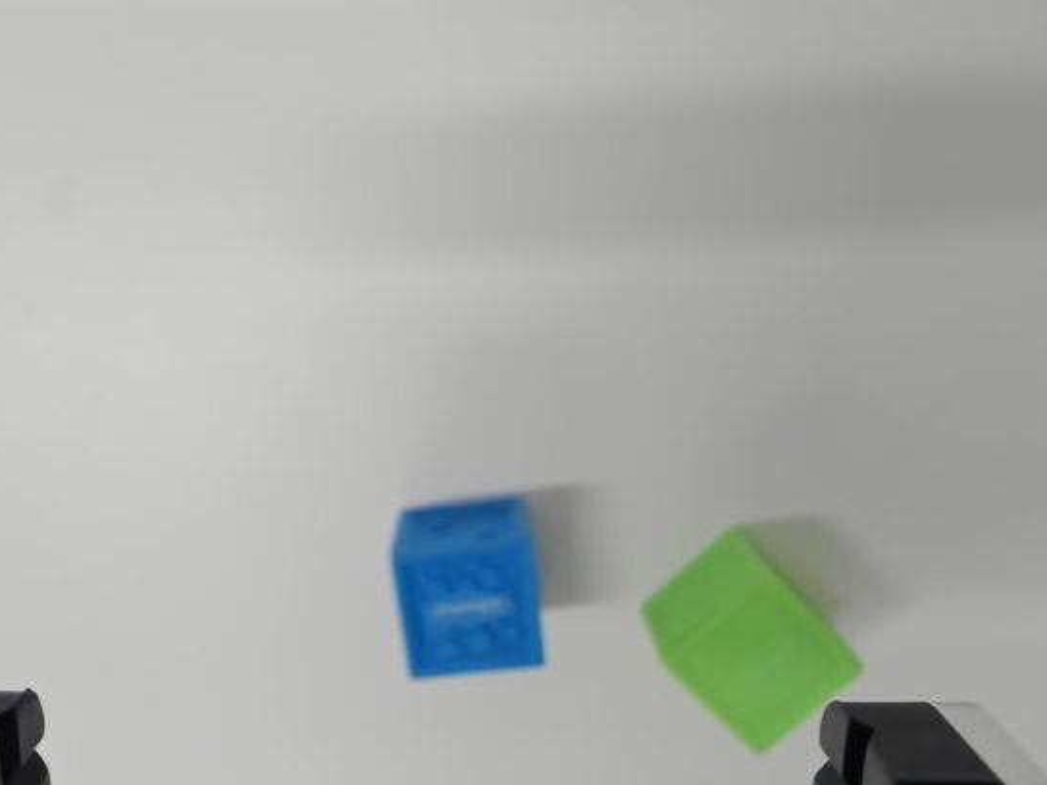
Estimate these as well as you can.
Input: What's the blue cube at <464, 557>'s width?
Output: 53mm.
